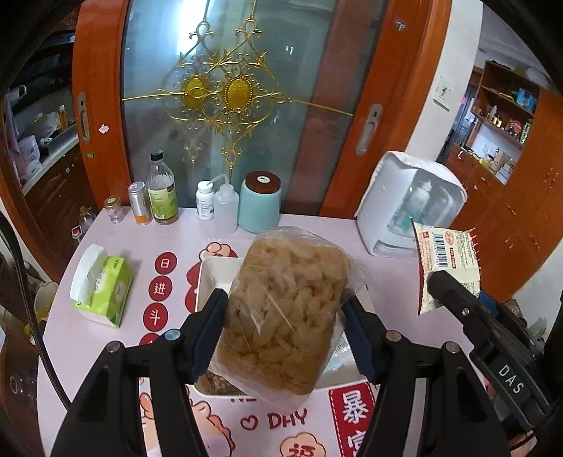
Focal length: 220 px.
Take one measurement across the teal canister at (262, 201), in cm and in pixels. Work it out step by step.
Real size ≈ 9.9 cm
Endpoints: (240, 200), (280, 203)
Size in pixels = √((280 - 240)² + (203 - 200)²) = 40 px
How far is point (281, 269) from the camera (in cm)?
10.4
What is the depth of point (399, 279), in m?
0.554
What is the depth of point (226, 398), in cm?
28.6
